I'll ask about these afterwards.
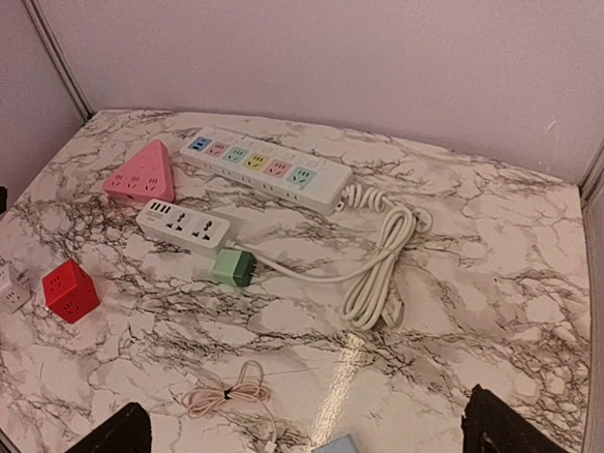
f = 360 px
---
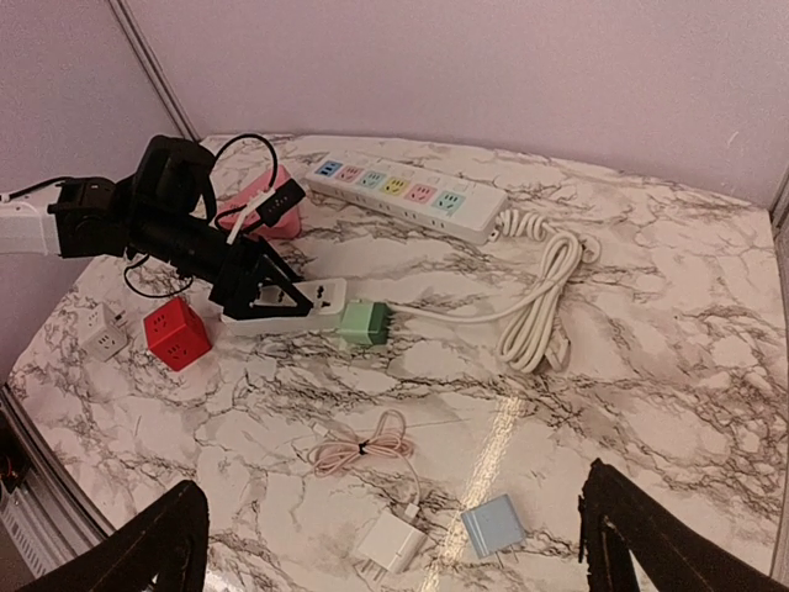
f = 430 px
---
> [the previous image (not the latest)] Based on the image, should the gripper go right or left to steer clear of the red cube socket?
Right.
